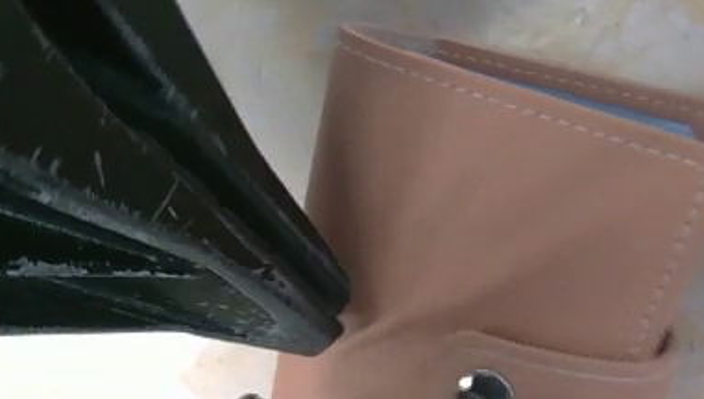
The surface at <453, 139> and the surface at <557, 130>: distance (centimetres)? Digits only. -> 1.7
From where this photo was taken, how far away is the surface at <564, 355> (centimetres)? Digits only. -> 13.5
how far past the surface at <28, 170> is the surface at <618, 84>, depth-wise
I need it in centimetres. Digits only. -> 6.1
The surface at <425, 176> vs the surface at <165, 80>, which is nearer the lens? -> surface at <165, 80>
